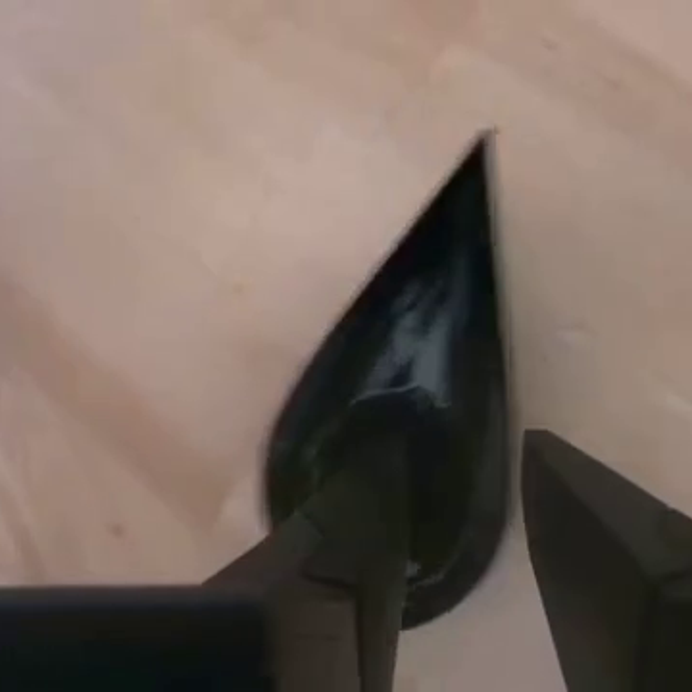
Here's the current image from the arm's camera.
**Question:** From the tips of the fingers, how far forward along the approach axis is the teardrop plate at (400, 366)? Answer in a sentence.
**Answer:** Only counting the approach direction, the teardrop plate at (400, 366) is forward of the fingertip plane by 1.5 centimeters.

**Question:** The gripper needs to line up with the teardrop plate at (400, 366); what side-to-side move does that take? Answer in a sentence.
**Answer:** The side offset from the fingertips to the teardrop plate at (400, 366) works out to 1.3 centimeters to the left.

